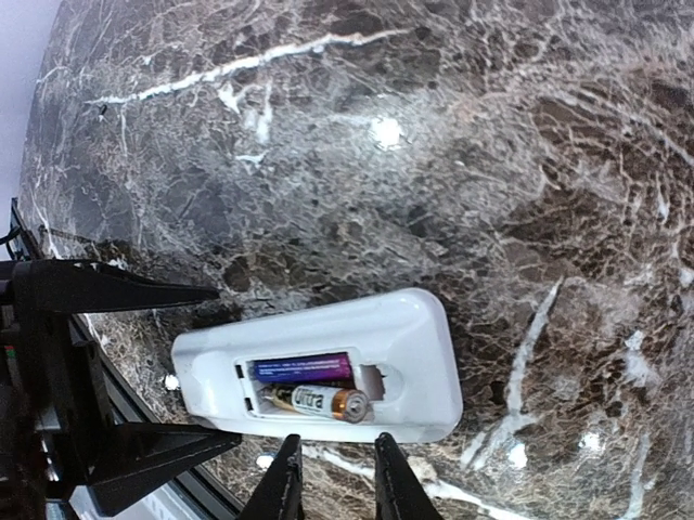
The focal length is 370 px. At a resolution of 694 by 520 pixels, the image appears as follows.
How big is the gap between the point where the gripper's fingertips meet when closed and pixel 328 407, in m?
0.016

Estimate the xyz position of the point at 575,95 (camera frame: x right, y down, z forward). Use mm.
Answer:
(70, -49, 87)

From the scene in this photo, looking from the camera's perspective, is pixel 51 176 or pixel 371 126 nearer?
pixel 371 126

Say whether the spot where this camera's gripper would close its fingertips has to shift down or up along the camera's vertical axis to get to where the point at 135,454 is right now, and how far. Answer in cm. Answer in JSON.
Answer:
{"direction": "down", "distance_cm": 4.6}

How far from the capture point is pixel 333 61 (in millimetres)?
127

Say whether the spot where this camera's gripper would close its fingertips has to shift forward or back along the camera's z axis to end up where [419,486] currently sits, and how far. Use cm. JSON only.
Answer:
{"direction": "back", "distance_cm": 2.8}

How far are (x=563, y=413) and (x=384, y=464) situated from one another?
0.063 metres

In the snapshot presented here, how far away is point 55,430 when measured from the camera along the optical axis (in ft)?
0.354

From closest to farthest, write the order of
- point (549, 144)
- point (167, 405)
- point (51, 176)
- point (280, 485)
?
point (280, 485), point (549, 144), point (167, 405), point (51, 176)

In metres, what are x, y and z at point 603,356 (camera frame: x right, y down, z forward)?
(0.079, 0.029, 0.088)

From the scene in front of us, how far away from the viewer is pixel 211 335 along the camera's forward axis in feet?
0.476

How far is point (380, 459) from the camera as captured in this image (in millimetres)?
80

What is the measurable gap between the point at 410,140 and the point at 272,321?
3.08 inches

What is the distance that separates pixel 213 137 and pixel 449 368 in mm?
142

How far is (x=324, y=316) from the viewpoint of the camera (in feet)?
0.387

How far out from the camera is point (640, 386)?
8.2 centimetres

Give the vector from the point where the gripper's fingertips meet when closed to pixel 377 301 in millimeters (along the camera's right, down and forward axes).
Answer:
(12, -40, 16)

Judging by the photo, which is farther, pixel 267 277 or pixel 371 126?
pixel 267 277

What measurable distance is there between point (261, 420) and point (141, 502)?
0.245 metres

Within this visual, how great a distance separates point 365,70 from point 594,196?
0.087 metres

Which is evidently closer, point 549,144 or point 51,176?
point 549,144

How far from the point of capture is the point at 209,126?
0.163 metres

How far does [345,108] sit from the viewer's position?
0.413ft

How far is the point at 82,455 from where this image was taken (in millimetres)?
125

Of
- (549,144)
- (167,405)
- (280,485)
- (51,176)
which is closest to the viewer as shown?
(280,485)

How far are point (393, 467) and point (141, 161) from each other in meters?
0.209

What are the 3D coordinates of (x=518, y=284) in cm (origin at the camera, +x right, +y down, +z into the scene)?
(5.4, 0.7, 10.1)
